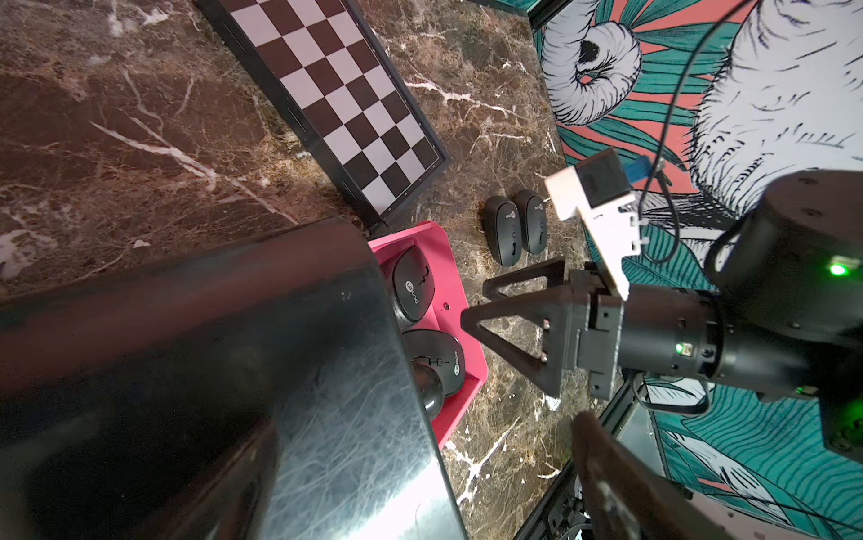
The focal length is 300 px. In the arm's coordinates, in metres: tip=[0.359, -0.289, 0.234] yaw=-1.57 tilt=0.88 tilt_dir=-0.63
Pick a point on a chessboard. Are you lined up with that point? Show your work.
Chessboard: at (307, 47)
Spot straight below the gripper: (378, 411)
Offset right in the picture: about -0.011 m
Offset up in the picture: about 0.267 m
Picture right, in the arm's axes = (cos(yaw), sin(yaw)) = (cos(-1.57), sin(-1.57)) = (0.001, -1.000)
Picture up, in the arm's axes = (-sin(yaw), cos(yaw)) = (1.000, 0.001)
Move = offset right * picture right + offset up * picture up = -0.011 * (0.001, -1.000) + 0.267 * (1.000, 0.001) = (0.267, 0.011) m
Goal = tip + move = (0.359, -0.289) + (0.267, 0.011) = (0.626, -0.278) m
Distance to move = sqrt(0.267^2 + 0.011^2) = 0.267 m
Lined up (within 0.02 m)? 0.267 >= 0.02, so no
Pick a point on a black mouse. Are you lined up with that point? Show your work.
Black mouse: at (501, 220)
Spot straight below the gripper: (378, 411)
Offset right in the picture: about 0.261 m
Offset up in the picture: about 0.169 m
Picture right, in the arm's axes = (cos(yaw), sin(yaw)) = (cos(-1.57), sin(-1.57)) = (0.001, -1.000)
Picture up, in the arm's axes = (-sin(yaw), cos(yaw)) = (1.000, 0.001)
Move = offset right * picture right + offset up * picture up = 0.261 * (0.001, -1.000) + 0.169 * (1.000, 0.001) = (0.169, -0.261) m
Goal = tip + move = (0.359, -0.289) + (0.169, -0.261) = (0.528, -0.550) m
Distance to move = sqrt(0.169^2 + (-0.261)^2) = 0.311 m
Lined up (within 0.02 m)? 0.311 >= 0.02, so no
